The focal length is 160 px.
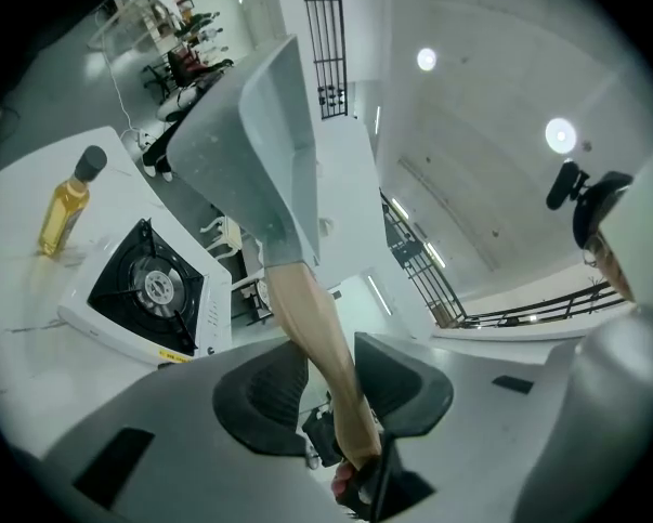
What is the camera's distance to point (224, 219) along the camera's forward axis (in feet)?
5.278

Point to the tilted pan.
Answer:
(250, 156)

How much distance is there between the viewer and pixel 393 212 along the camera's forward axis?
4.655 meters

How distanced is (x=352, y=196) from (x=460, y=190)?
457.9 centimetres

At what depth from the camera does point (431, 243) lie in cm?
668.2

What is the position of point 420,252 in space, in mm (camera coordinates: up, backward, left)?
(222, -4021, -2520)

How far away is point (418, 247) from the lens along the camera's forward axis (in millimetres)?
4069

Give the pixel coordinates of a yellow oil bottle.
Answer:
(66, 204)

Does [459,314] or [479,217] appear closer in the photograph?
[459,314]

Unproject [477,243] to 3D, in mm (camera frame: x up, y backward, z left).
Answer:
(610, -4493, -5254)

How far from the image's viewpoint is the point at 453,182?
4378mm

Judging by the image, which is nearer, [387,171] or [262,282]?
[262,282]

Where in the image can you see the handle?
(315, 329)

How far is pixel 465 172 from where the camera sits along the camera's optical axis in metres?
3.784

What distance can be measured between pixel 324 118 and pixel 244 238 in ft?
12.784

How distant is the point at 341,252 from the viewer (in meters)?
2.258

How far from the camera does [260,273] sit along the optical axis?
176.7 cm

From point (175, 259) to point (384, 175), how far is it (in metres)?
8.186

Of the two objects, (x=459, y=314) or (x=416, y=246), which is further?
(x=416, y=246)

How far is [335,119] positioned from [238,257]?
163.58 inches

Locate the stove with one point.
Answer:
(142, 290)
